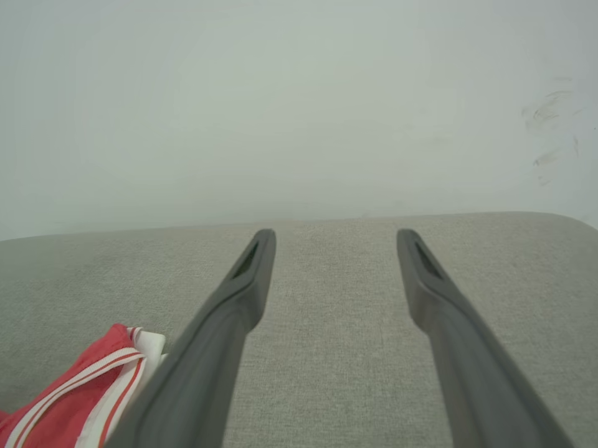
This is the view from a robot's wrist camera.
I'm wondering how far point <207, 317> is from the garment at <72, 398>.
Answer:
About 23.1 cm apart.
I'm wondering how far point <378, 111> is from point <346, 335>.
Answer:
About 42.9 cm apart.
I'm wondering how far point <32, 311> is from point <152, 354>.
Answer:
About 20.4 cm apart.
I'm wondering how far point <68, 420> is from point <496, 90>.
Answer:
About 69.5 cm apart.
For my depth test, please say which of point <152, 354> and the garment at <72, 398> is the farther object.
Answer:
Point <152, 354> is the more distant one.
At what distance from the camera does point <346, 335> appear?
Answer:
The depth is 27.3 cm.
